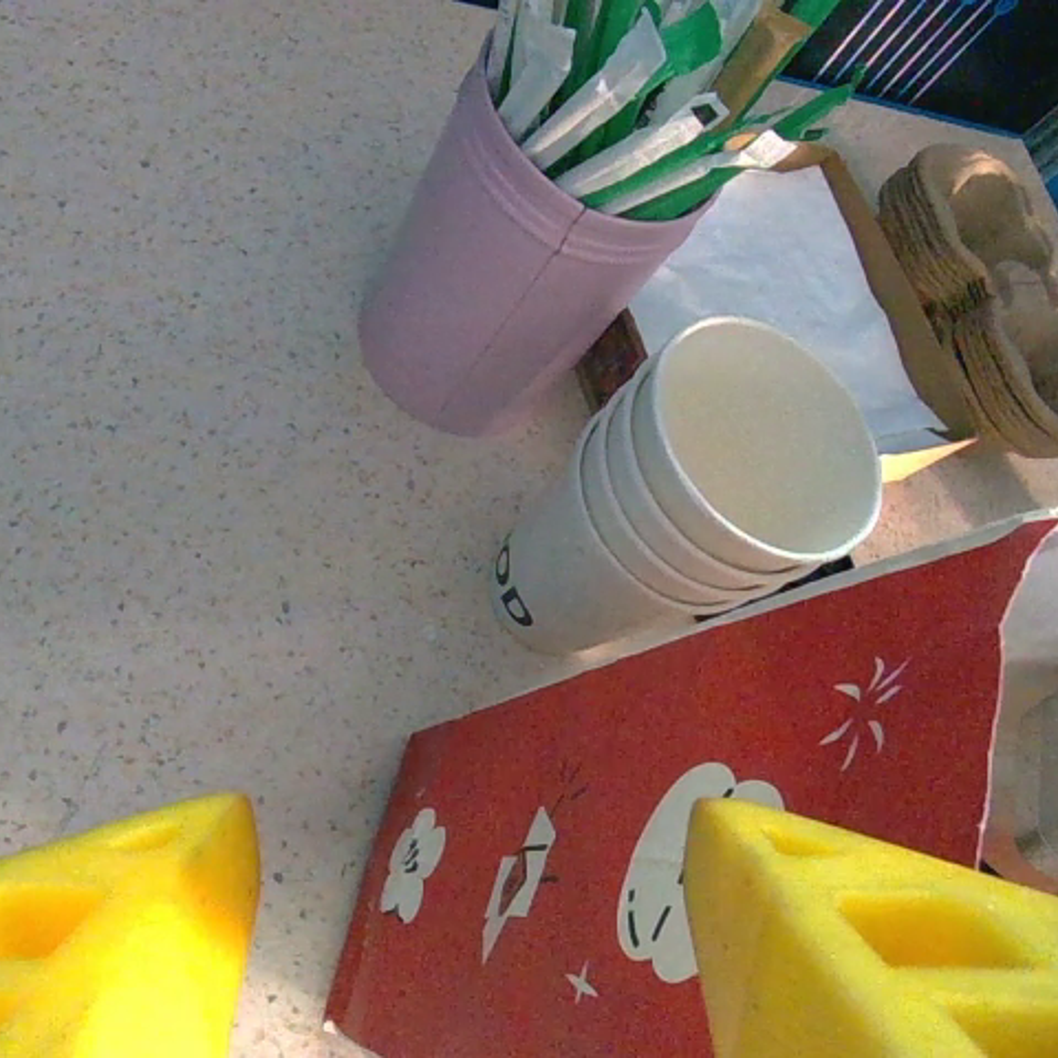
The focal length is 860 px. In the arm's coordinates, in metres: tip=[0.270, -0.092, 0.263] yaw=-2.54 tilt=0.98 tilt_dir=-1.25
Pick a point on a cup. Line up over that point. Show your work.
Cup: pixel (754, 446)
Spot straight below the gripper: (201, 909)
Offset right in the picture ~ 0.159 m
Offset up in the picture ~ 0.153 m
Picture right, in the arm's axes = (cos(yaw), sin(yaw)) = (cos(-2.54), sin(-2.54)) = (-0.824, -0.566)
Picture up, in the arm's axes = (-sin(yaw), cos(yaw)) = (0.566, -0.824)
Move = offset right * picture right + offset up * picture up = 0.159 * (-0.824, -0.566) + 0.153 * (0.566, -0.824) = (-0.044, -0.216) m
Target = tip + move = (0.270, -0.092) + (-0.044, -0.216) = (0.226, -0.308) m
Length of the move = sqrt((-0.044)**2 + (-0.216)**2) = 0.220 m
Lined up already (within 0.02 m)? 0.220 >= 0.02, so no
